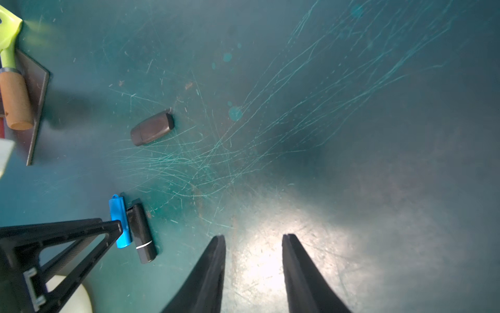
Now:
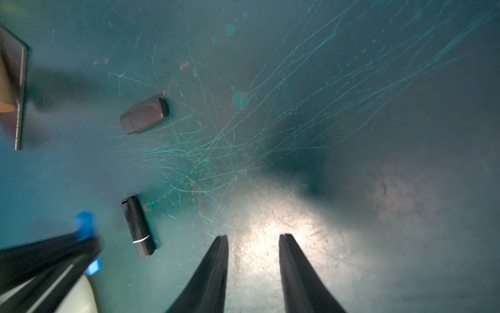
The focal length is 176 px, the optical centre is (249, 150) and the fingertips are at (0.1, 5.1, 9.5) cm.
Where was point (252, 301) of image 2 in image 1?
[249, 301]
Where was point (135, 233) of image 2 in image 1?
[138, 239]
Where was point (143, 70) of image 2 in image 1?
[153, 90]
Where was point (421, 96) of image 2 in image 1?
[379, 106]
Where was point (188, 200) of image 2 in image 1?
[189, 204]
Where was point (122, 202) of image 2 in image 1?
[127, 209]
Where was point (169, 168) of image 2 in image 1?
[173, 175]
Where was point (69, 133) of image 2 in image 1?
[81, 148]
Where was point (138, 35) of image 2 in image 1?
[150, 62]
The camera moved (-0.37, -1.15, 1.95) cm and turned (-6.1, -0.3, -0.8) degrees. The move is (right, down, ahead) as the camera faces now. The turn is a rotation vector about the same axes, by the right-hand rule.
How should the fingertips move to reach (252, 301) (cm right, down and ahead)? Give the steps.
In image 1: (249, 301)
Lens distortion: small
With the camera's turn undone = (249, 301) rotated by (6.1, 0.3, 0.8) degrees = (248, 271)
Shift in y = 271 - 301 = -30 px
Pixels from centre = 271 - 150 = 121 px
Depth = (focal length · move down - pixels from centre · move ahead) / shift = (176 · (-1.15) - 121 · 1.95) / (-30) = (-202.4 - 235.95) / (-30) = -438.35 / (-30) = 14.6 cm
Right of the camera ≈ 0.3 cm
Down from the camera ≈ 11.8 cm
From the fingertips = (right, down, depth) - fingertips = (0.3, 11.8, 14.6) - (0.1, 5.1, 9.5) = (0.2, 6.7, 5.1) cm
Between the fingers? no
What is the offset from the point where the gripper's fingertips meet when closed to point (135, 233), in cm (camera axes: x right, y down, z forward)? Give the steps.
In image 1: (138, 239)
Lens distortion: small
With the camera's turn undone = (138, 239) rotated by (6.1, 0.3, 0.8) degrees = (143, 215)
Shift in y = 215 - 233 = -18 px
Pixels from centre = 215 - 150 = 65 px
Depth = (focal length · move down - pixels from centre · move ahead) / shift = (176 · (-1.15) - 65 · 1.95) / (-18) = (-202.4 - 126.75) / (-18) = -329.15 / (-18) = 18.3 cm
Right of the camera ≈ -11.9 cm
Down from the camera ≈ 8.2 cm
From the fingertips = (right, down, depth) - fingertips = (-11.9, 8.2, 18.3) - (0.1, 5.1, 9.5) = (-12.0, 3.1, 8.8) cm
Between the fingers? no
